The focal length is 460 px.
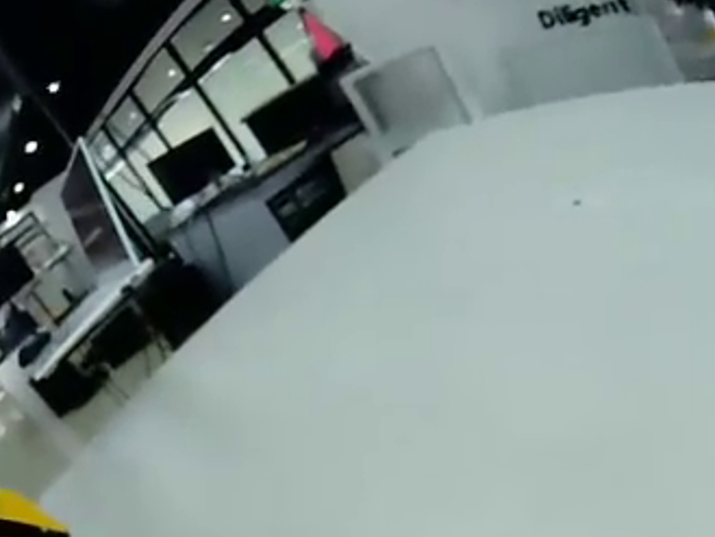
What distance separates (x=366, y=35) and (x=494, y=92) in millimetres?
674

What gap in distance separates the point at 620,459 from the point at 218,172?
2.710 meters

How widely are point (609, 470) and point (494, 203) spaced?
0.394 m

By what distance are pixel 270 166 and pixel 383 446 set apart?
2.133m

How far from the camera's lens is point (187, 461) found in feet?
1.127

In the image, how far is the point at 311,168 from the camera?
2.227 m

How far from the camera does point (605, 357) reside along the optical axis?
248 mm

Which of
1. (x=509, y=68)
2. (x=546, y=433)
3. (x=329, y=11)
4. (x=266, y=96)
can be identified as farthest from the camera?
(x=266, y=96)

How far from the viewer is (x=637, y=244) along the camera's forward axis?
33.3 centimetres

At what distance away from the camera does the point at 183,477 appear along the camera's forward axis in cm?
32.7

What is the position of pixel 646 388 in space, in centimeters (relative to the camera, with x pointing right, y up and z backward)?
(16.2, -5.4, -21.3)

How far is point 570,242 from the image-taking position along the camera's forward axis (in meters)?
0.383

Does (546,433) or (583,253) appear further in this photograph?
(583,253)

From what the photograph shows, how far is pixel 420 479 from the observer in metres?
0.231

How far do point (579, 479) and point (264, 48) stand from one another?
3.596 meters

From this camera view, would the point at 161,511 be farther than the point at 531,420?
Yes

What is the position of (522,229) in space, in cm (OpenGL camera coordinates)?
(16.6, 4.6, -44.6)

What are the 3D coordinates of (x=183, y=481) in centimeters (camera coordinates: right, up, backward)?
(-14.0, -16.9, -32.2)

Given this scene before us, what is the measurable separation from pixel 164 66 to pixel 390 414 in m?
4.141

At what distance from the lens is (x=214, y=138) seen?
265.3 centimetres

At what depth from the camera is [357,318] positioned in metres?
0.435

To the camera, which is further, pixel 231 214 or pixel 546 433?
pixel 231 214

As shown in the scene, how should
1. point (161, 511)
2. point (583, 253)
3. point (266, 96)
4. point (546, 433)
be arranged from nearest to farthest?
point (546, 433)
point (161, 511)
point (583, 253)
point (266, 96)
